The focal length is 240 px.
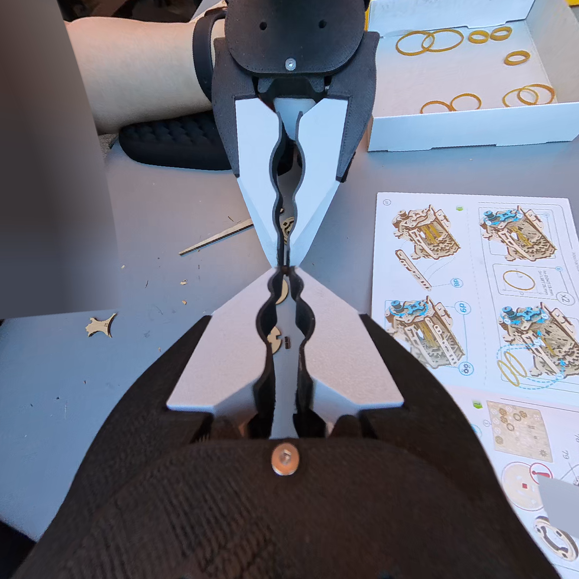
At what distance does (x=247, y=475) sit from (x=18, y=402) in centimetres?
26.6

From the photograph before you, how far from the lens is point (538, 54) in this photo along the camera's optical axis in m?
0.243

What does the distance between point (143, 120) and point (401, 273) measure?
0.315m

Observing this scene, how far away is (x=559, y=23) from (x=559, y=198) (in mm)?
181

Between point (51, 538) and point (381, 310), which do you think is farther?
point (381, 310)

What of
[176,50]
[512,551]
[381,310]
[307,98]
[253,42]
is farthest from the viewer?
[176,50]

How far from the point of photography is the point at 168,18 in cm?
119.0

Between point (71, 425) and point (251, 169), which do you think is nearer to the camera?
point (251, 169)

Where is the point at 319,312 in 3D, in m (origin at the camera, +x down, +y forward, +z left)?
(0.009, 0.097, -0.012)

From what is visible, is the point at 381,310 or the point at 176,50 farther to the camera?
the point at 176,50

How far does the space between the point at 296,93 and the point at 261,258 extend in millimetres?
116

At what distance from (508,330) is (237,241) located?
21.3 cm

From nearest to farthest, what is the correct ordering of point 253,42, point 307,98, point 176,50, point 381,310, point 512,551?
point 512,551
point 253,42
point 307,98
point 381,310
point 176,50

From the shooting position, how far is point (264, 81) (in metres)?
0.134

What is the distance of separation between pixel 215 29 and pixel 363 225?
194 mm

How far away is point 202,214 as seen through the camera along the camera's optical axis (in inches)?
9.47

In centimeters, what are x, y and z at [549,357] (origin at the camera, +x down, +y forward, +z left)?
(4.1, 15.0, -16.1)

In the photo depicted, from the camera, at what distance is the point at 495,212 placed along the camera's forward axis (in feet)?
0.638

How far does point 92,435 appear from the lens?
0.181 meters

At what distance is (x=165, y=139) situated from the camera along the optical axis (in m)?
0.258

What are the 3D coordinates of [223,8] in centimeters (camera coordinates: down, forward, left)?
(-22.5, 19.5, 5.3)

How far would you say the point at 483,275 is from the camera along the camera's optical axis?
0.177 m

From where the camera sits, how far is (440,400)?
0.065 meters
